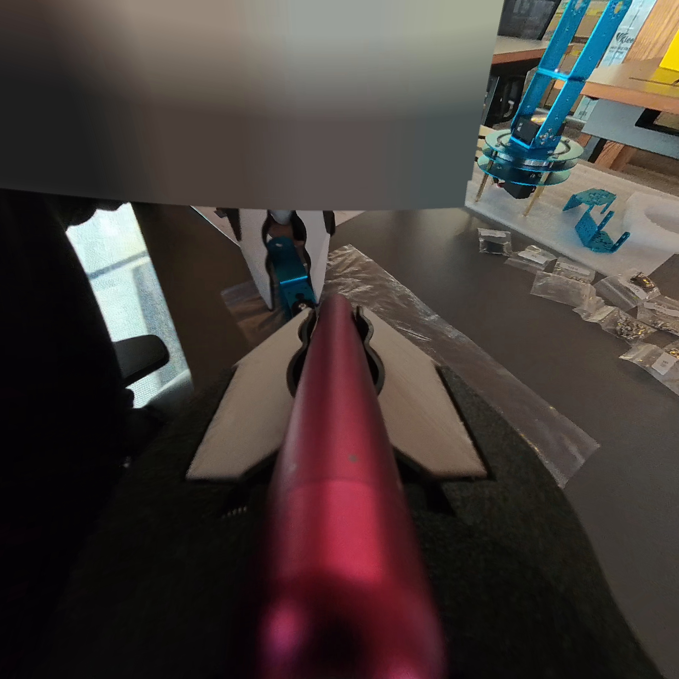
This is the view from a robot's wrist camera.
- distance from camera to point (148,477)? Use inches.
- 2.5 inches
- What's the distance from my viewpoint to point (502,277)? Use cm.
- 32.8 centimeters
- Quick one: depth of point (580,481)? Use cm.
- 19.5 centimeters
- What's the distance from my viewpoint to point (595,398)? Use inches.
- 9.2 inches
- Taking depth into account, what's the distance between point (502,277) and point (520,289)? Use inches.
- 0.9 inches
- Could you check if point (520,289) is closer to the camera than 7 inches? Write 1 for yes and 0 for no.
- 0
